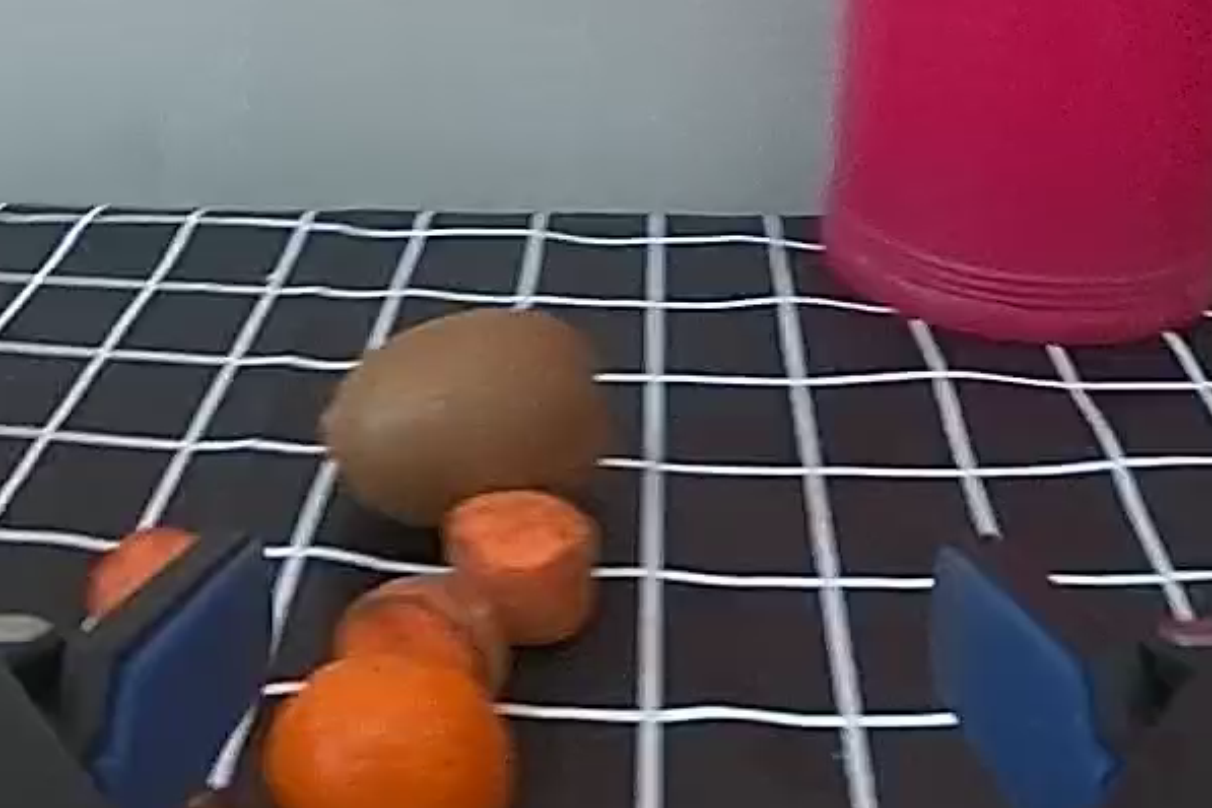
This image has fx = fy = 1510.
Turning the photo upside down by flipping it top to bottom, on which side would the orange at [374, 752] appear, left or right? left
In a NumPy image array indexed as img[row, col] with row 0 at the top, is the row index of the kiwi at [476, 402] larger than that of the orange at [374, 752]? no
